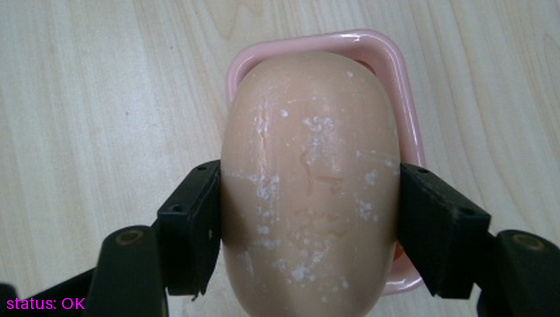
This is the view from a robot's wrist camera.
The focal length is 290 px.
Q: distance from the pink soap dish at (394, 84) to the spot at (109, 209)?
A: ~0.162 m
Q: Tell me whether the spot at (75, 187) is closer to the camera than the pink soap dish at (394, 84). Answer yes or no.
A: no
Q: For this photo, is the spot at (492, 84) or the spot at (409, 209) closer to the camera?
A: the spot at (409, 209)
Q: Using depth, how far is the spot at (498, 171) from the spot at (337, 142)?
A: ~0.148 m
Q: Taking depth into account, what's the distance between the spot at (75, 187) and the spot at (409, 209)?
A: ~0.169 m
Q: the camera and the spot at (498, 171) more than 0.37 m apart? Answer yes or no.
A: no
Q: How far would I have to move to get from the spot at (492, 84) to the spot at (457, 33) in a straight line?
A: ~0.037 m
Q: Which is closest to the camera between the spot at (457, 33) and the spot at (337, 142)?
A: the spot at (337, 142)
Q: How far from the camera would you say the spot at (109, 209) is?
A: ~0.158 m
